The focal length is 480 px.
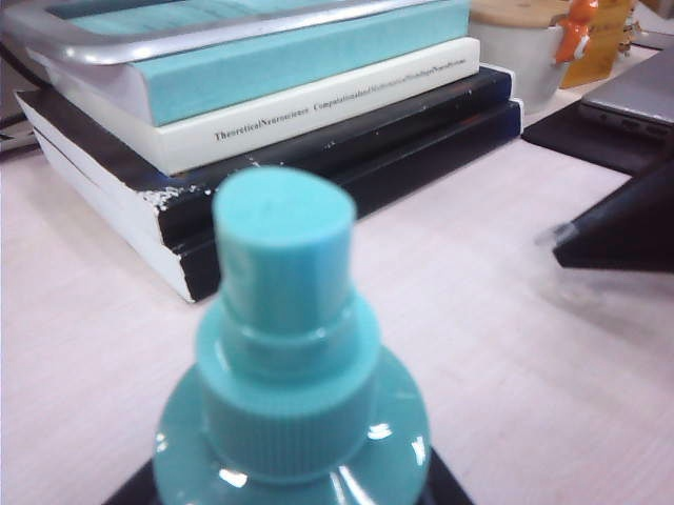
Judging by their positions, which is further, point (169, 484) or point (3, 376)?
point (3, 376)

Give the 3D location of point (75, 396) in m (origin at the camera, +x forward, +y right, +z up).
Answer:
(0.184, -0.104, -0.055)

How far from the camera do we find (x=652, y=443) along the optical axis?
0.548 ft

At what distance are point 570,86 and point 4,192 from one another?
1.588 feet

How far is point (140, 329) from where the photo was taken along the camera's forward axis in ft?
0.696

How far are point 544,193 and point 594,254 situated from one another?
0.369ft

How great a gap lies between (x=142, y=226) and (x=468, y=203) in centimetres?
18.7

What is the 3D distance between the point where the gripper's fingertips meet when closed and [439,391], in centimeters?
10.2

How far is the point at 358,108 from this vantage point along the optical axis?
290mm

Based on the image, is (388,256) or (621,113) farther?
(621,113)

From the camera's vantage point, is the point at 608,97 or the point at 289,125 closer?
the point at 289,125

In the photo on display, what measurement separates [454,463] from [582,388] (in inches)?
2.48

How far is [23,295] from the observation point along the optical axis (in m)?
0.231

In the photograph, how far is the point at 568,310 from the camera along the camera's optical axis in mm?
221

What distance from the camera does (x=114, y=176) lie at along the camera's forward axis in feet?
0.740

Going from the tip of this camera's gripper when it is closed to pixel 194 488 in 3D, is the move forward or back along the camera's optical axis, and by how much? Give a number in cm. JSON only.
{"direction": "back", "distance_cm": 1.8}

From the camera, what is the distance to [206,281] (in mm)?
224

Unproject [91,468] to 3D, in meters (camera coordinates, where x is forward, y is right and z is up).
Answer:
(0.160, -0.085, -0.072)

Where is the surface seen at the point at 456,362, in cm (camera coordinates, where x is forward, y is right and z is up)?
(19.6, 4.5, -4.5)

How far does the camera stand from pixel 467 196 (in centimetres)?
30.5

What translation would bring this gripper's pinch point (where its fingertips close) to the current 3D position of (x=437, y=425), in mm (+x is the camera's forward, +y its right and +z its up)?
(78, 42, -24)

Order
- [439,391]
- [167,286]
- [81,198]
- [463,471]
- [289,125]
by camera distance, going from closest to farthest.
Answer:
[463,471]
[439,391]
[167,286]
[289,125]
[81,198]

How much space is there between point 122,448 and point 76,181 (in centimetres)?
18.9

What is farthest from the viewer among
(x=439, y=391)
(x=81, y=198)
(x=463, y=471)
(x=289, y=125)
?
(x=81, y=198)

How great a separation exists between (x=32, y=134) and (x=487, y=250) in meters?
0.338

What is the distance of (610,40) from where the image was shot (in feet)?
1.527

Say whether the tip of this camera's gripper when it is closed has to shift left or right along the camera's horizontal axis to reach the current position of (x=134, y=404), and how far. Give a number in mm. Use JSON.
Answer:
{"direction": "left", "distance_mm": 70}
